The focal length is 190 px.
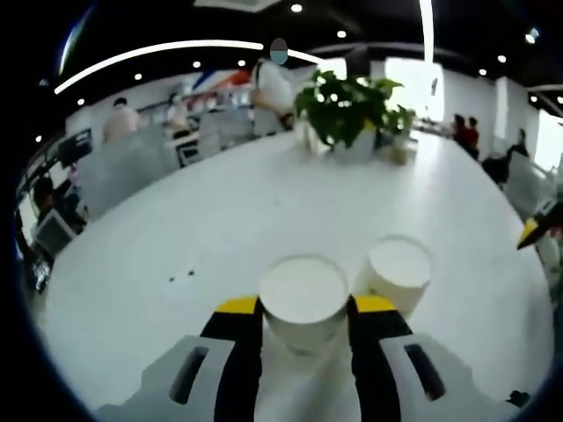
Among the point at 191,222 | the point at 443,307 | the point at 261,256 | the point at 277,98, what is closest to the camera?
the point at 443,307

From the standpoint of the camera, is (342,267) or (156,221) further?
(156,221)

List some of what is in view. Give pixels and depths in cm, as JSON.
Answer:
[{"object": "cup", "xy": [303, 294], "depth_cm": 9.7}]

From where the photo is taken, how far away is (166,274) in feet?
0.694

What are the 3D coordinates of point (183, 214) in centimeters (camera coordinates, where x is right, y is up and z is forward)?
(-25.2, 0.2, 34.9)

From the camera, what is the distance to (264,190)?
0.413 meters

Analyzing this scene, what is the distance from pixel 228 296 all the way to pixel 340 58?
5474mm

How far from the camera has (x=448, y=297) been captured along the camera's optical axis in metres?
0.155

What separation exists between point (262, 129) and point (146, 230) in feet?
3.884

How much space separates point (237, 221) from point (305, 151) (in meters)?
0.434

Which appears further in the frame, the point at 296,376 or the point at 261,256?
the point at 261,256

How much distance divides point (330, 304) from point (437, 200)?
390 mm

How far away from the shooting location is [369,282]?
0.115 m

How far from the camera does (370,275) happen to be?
0.373 feet

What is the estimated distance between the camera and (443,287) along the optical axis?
169 mm

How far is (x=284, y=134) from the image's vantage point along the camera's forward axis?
3.464ft

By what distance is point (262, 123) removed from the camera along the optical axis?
49.07 inches

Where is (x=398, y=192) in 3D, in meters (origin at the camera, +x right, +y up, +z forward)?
(0.215, 0.050, 0.370)
